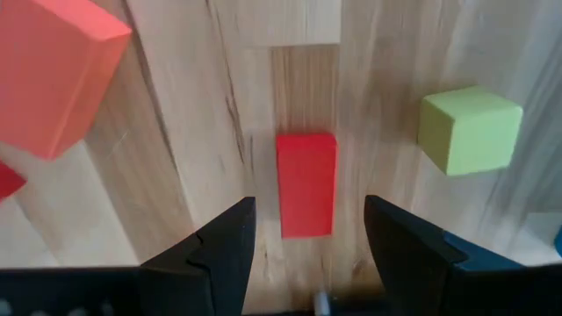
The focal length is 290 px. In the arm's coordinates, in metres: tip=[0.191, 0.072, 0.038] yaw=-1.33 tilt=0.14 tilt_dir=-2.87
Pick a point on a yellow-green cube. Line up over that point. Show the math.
Yellow-green cube: pixel (469, 130)
Going straight down, the gripper lands at: (307, 158)
Offset right in the image ≈ 0.068 m
Offset up in the image ≈ 0.021 m
Image right, in the arm's axes = (cos(yaw), sin(yaw)) = (cos(-1.33), sin(-1.33)) = (0.238, -0.971)
Image up, in the arm's axes = (-sin(yaw), cos(yaw)) = (0.971, 0.238)
Move = offset right × image right + offset up × image up = 0.068 × (0.238, -0.971) + 0.021 × (0.971, 0.238) = (0.037, -0.061) m
New position = tip + move = (0.191, 0.072) + (0.037, -0.061) = (0.228, 0.011) m
Distance to move = √(0.037² + (-0.061)²) = 0.071 m
Lined up to begin with (within 0.02 m)? 0.071 ≥ 0.02, so no
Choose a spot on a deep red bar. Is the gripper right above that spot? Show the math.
Deep red bar: pixel (306, 184)
Going straight down, the gripper lands at: (307, 158)
Offset right in the image ≈ 0.000 m
Offset up in the image ≈ -0.016 m
Image right, in the arm's axes = (cos(yaw), sin(yaw)) = (cos(-1.33), sin(-1.33)) = (0.238, -0.971)
Image up, in the arm's axes = (-sin(yaw), cos(yaw)) = (0.971, 0.238)
Move = offset right × image right + offset up × image up = 0.000 × (0.238, -0.971) + (-0.016) × (0.971, 0.238) = (-0.016, -0.004) m
New position = tip + move = (0.191, 0.072) + (-0.016, -0.004) = (0.175, 0.068) m
Distance to move = √((-0.016)² + (-0.004)²) = 0.016 m
Lined up (within 0.02 m)? 0.016 < 0.02, so yes
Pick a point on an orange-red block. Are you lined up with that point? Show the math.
Orange-red block: pixel (53, 71)
Going straight down, the gripper lands at: (307, 158)
Offset right in the image ≈ -0.095 m
Offset up in the image ≈ 0.048 m
Image right, in the arm's axes = (cos(yaw), sin(yaw)) = (cos(-1.33), sin(-1.33)) = (0.238, -0.971)
Image up, in the arm's axes = (-sin(yaw), cos(yaw)) = (0.971, 0.238)
Move = offset right × image right + offset up × image up = -0.095 × (0.238, -0.971) + 0.048 × (0.971, 0.238) = (0.024, 0.104) m
New position = tip + move = (0.191, 0.072) + (0.024, 0.104) = (0.215, 0.176) m
Distance to move = √(0.024² + 0.104²) = 0.107 m
Lined up (within 0.02 m)? 0.107 ≥ 0.02, so no
